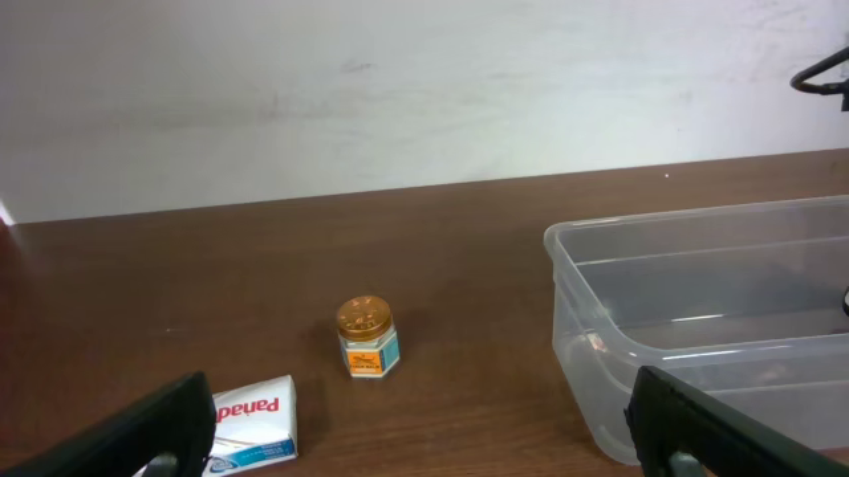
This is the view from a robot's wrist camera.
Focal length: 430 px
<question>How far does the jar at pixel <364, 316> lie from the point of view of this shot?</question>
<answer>29.9 centimeters</answer>
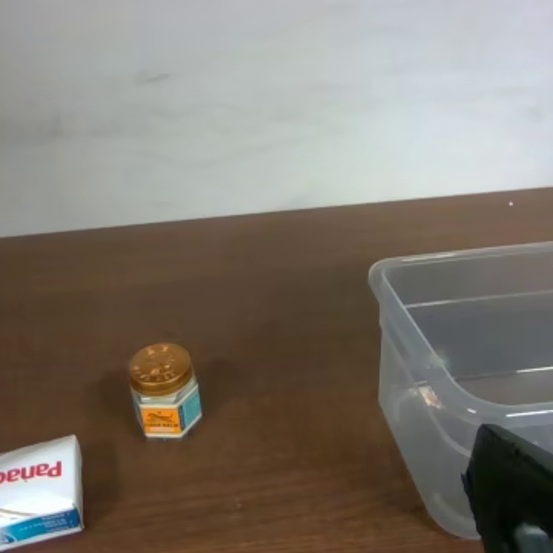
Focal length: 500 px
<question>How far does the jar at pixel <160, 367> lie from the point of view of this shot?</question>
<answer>29.8 centimeters</answer>
